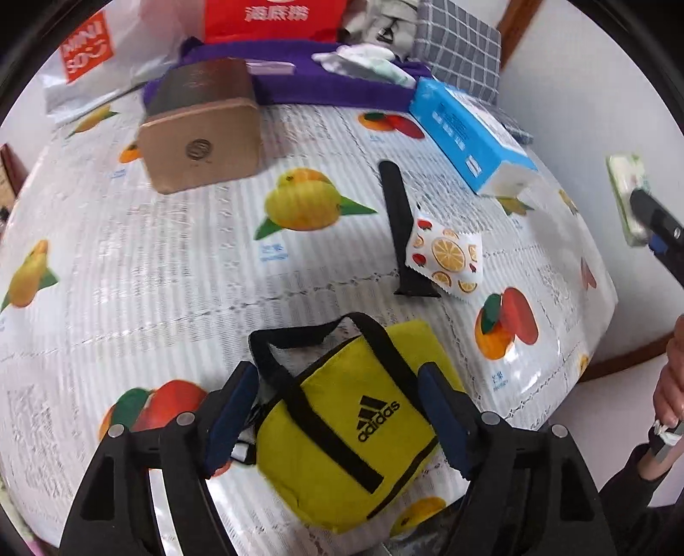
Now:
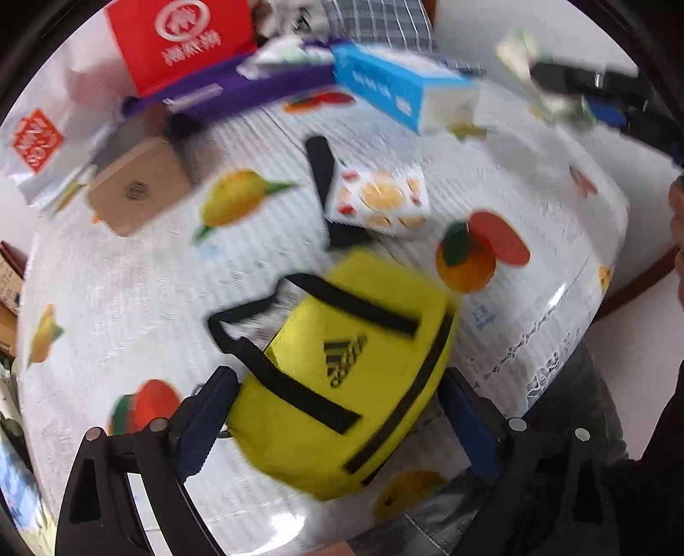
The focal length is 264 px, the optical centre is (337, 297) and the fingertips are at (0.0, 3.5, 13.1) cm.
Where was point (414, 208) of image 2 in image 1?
[470, 274]
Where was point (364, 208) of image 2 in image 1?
[433, 262]
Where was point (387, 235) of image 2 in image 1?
[446, 291]
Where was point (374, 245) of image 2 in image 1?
[434, 299]
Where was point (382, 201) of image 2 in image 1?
[449, 260]
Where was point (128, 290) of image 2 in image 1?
[154, 262]
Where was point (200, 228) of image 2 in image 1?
[261, 219]
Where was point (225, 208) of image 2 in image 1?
[294, 208]
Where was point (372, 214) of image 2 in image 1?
[439, 269]
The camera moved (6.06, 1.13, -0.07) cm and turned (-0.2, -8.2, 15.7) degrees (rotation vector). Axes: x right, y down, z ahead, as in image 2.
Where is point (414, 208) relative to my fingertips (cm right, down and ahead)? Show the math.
In image 1: (470, 274)
Lens distortion: too large to triangulate
Estimated depth ≈ 15.7 cm
Right of the camera ≈ 4.9 cm
Down from the camera ≈ -5.7 cm
Offset = (right, down, depth) - fingertips = (4.9, -5.7, 15.7) - (0.0, 3.5, 13.1) = (4.9, -9.2, 2.6) cm
Between the fingers? no
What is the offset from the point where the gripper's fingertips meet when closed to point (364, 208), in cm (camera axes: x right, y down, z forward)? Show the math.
In image 1: (433, 262)
Lens distortion: small
Without the rotation = (433, 262) rotated by (0.2, 8.2, -15.7) degrees = (464, 227)
Shift in x = 464 - 364 = 100 px
Pixels from centre = 464 - 337 = 127 px
Depth = (focal length × move right - pixels from centre × move ahead) / shift = (264 × 6.06 - 127 × (-0.07)) / 100 = (1599.84 - (-8.89)) / 100 = 1608.73 / 100 = 16.1 cm
Right of the camera ≈ 1.7 cm
Down from the camera ≈ -5.6 cm
Offset = (right, down, depth) - fingertips = (1.7, -5.6, 16.1) - (0.0, 3.5, 13.1) = (1.7, -9.1, 3.0) cm
Between the fingers? no
